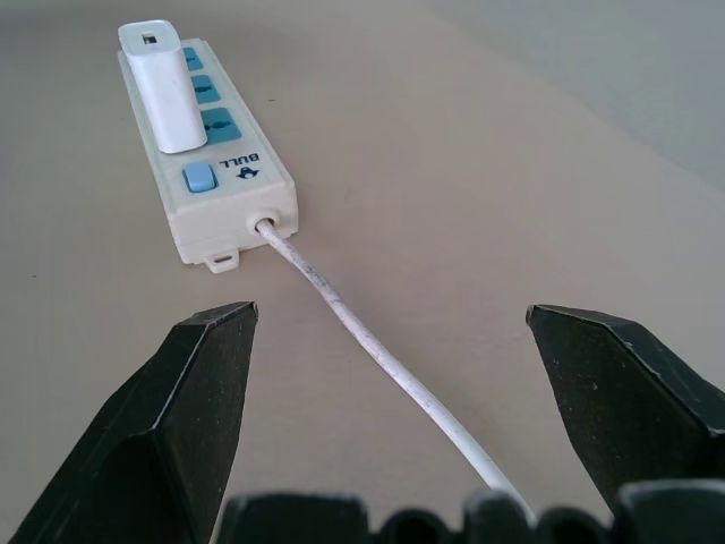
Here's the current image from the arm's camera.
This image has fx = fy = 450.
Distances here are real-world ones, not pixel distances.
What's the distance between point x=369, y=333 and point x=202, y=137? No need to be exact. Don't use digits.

five inches

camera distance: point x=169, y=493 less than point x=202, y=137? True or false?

true

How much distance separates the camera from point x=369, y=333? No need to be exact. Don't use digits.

seven inches

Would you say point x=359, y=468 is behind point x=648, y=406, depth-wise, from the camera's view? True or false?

true

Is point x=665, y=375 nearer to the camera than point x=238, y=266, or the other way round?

point x=665, y=375

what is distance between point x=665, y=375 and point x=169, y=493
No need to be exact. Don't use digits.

three inches

